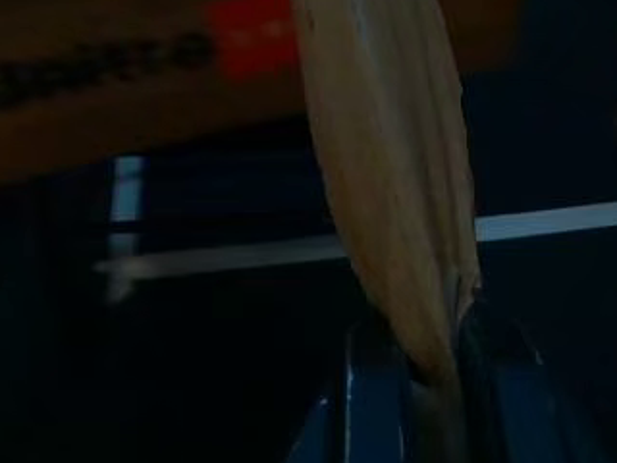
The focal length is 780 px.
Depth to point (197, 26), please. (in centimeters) 47
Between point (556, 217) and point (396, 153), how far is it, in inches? 35
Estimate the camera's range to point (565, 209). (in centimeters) 95
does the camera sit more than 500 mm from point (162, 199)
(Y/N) Y
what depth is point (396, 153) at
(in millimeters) 97
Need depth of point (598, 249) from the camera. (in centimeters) 91
